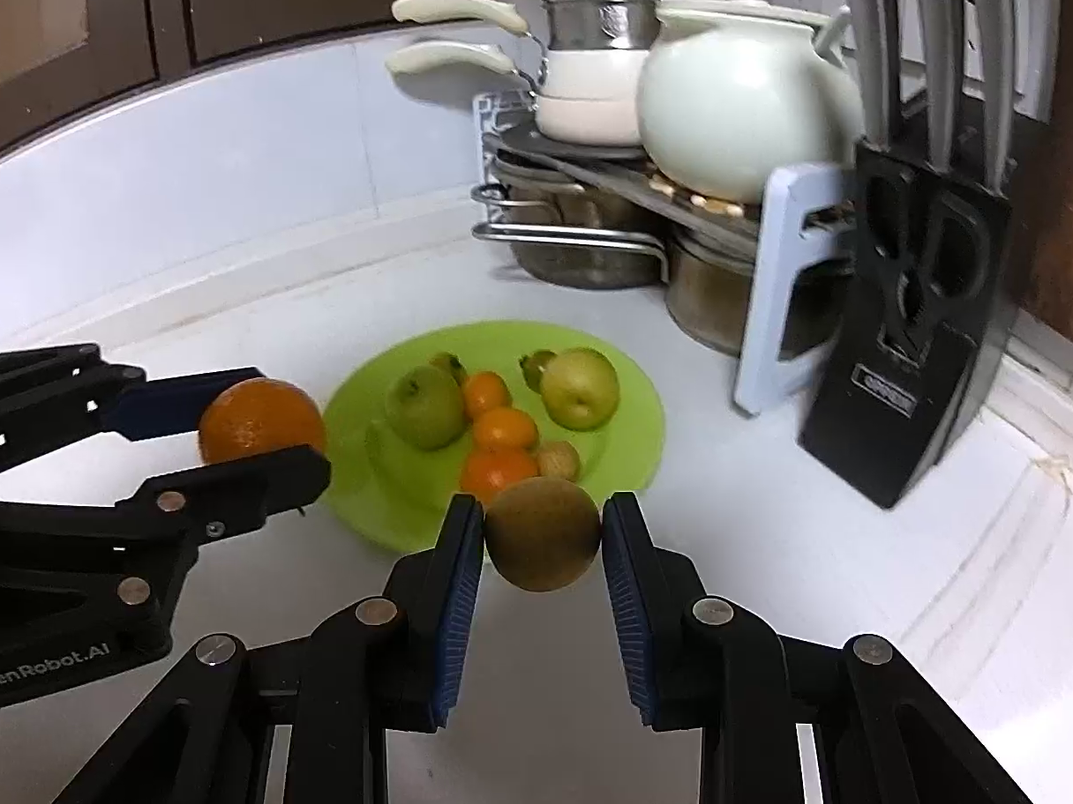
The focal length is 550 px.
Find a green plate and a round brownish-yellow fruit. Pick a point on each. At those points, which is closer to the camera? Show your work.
Green plate: pixel (389, 489), depth ≈ 30.4 cm
Round brownish-yellow fruit: pixel (541, 525), depth ≈ 11.5 cm
Compare the depths: 11.5 < 30.4
Closer: round brownish-yellow fruit
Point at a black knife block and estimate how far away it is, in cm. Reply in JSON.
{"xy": [884, 414], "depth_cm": 26.3}
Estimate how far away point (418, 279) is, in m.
0.546
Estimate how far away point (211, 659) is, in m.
0.062
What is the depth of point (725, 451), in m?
0.329
